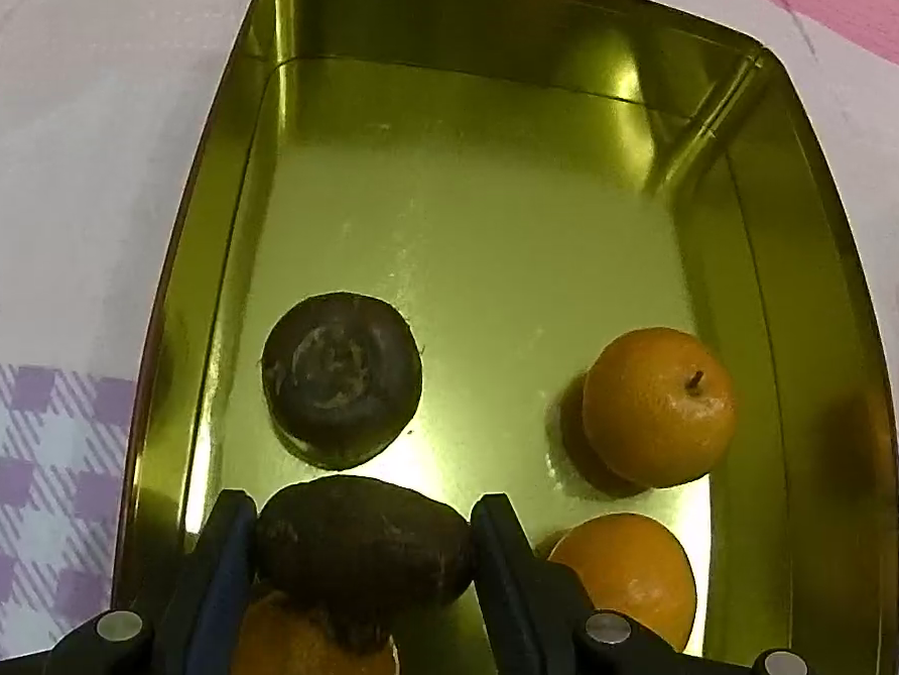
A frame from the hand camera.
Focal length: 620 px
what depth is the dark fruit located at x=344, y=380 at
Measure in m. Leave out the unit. 0.139
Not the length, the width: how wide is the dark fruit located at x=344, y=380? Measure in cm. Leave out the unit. 3.7
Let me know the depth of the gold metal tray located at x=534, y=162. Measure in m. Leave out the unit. 0.193
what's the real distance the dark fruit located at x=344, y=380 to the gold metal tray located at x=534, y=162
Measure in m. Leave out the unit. 0.106
